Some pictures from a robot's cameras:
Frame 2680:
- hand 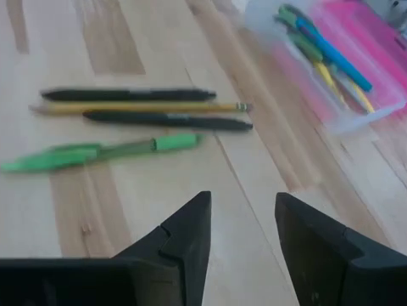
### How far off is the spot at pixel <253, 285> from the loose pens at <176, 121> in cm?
14.0

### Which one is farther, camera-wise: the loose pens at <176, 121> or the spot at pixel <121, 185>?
loose pens at <176, 121>

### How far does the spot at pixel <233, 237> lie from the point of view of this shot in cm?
20.2

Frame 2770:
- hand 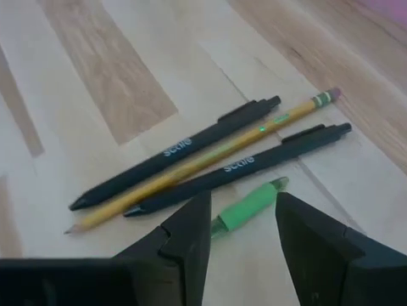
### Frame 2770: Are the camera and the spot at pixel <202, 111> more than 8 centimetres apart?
yes

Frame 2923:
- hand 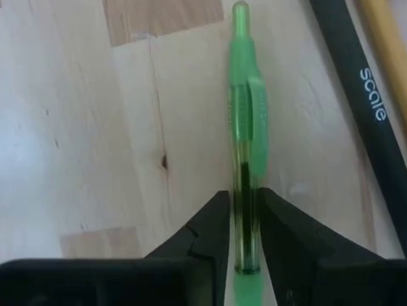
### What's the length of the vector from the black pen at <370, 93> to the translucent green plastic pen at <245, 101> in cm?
3.9

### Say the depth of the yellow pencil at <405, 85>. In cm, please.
8.1

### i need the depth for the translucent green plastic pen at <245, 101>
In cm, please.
9.2

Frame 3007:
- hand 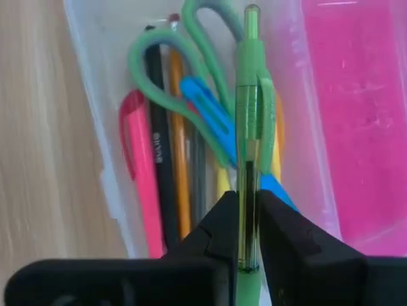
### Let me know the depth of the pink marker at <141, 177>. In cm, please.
15.8

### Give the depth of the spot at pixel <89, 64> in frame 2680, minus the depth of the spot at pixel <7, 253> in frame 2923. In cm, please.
12.7

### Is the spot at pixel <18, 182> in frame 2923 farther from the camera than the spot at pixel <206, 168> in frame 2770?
no

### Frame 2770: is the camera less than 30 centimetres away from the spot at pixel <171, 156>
yes

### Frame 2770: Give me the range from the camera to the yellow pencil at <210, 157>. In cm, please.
17.0

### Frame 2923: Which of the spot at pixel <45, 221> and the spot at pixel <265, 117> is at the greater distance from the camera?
spot at pixel <45, 221>

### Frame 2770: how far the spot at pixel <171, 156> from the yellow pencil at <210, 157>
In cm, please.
2.4

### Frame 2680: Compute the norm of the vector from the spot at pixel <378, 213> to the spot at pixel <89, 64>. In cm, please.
30.8

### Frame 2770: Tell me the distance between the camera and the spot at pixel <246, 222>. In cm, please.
15.6

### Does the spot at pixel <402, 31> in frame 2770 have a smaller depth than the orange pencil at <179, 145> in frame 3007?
no

